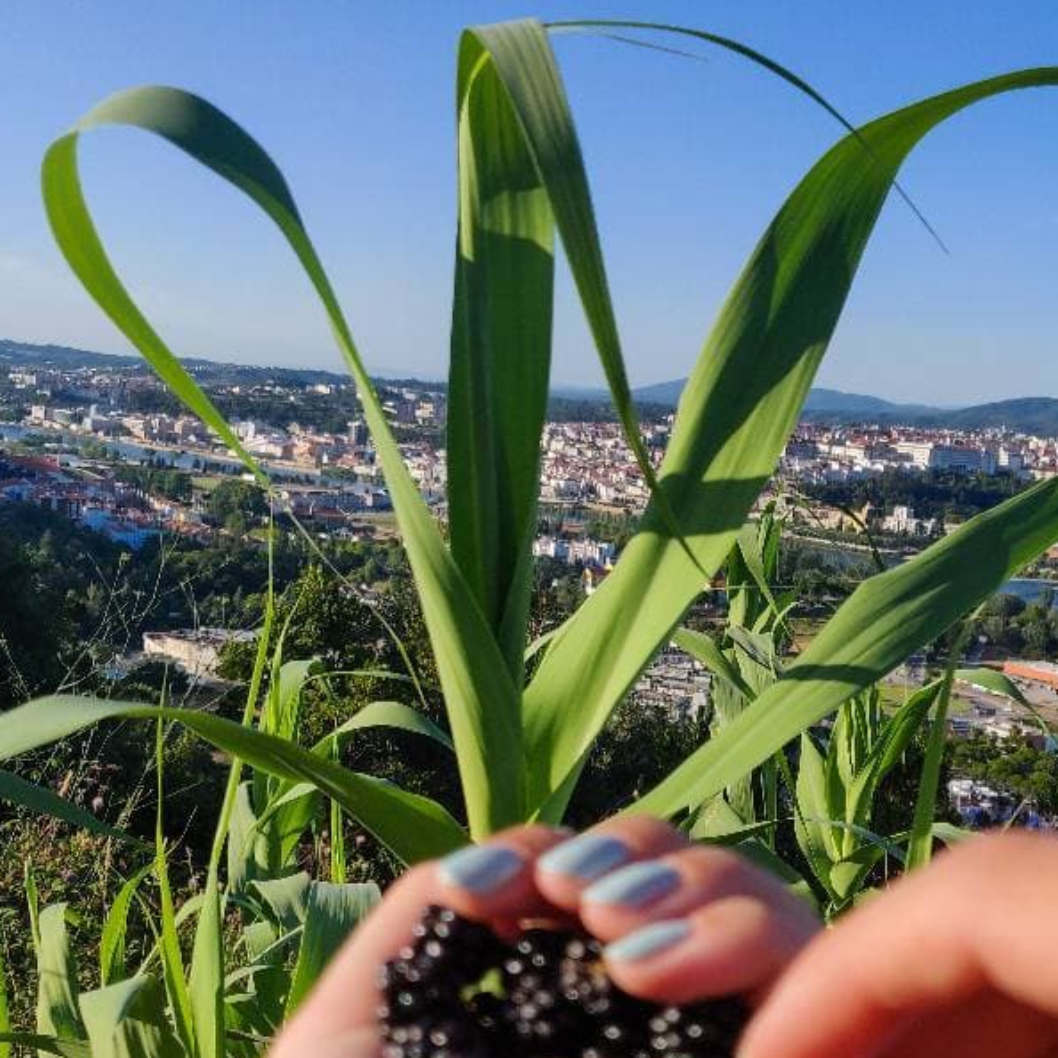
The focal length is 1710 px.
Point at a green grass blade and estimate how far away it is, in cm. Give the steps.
Position in the image: (417, 526)
Opposite edges: (107, 98), (515, 811)
Apparent size = sqrt((515 - 107)**2 + (811 - 98)**2) = 821 px
Physical size ~ 28.0 cm
Distance = focal length * physical size / apparent size = 1710 * 28.0 / 821 = 58.3 cm
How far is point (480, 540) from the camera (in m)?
0.61
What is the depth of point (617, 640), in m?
0.61
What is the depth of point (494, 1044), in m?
0.52
